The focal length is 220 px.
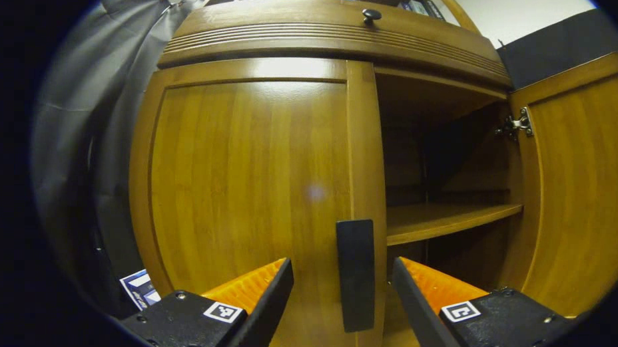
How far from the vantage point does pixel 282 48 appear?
0.186 metres

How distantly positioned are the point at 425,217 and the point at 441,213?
3.7 cm

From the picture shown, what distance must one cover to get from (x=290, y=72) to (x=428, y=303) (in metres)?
0.229

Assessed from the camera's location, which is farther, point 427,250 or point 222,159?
point 427,250

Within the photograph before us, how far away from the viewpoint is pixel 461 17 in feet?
0.814

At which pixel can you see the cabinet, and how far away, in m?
(331, 40), 0.189 m

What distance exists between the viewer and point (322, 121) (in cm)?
18.4

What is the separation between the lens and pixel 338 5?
0.201m

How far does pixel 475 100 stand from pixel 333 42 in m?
0.248

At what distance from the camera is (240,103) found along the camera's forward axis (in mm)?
182

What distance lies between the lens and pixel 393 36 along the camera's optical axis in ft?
0.638

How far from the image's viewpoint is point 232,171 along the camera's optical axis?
0.579 feet

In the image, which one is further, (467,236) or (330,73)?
(467,236)

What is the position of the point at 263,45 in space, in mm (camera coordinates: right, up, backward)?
(-55, 151, -185)

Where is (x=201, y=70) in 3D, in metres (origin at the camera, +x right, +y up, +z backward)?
(-0.120, 0.119, -0.180)

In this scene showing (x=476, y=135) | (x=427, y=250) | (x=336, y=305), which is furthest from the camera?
(x=427, y=250)

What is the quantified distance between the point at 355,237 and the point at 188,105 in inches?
7.99

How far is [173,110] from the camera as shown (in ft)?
0.578
